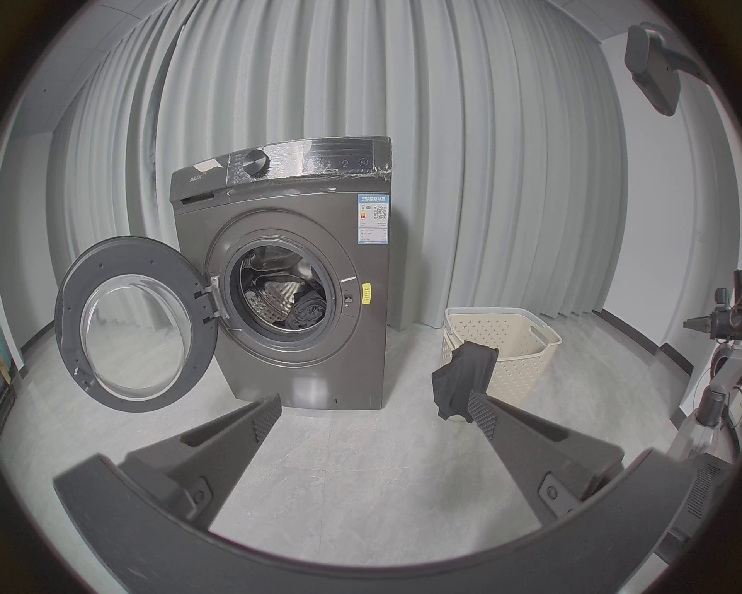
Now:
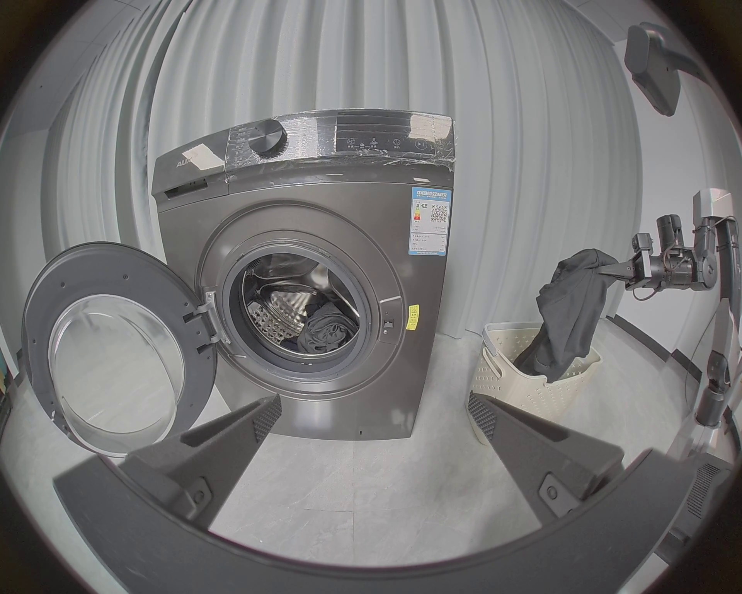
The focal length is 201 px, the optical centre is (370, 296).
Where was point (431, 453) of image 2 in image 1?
[400, 424]
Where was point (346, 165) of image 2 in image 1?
[310, 182]
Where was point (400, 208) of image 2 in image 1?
[351, 210]
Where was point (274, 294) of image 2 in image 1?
[267, 284]
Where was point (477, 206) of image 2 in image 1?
[449, 205]
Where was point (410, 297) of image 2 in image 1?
[363, 277]
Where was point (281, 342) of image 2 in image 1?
[271, 322]
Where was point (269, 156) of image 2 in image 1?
[257, 176]
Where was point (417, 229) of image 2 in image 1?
[363, 225]
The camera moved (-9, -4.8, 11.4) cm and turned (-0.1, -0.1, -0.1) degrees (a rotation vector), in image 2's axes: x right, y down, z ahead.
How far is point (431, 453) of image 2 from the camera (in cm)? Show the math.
In image 1: (400, 424)
Lens distortion: too large to triangulate
Depth ≈ 52.6 cm
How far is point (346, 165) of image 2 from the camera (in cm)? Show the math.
In image 1: (310, 182)
Lens distortion: too large to triangulate
Depth ≈ 26.9 cm
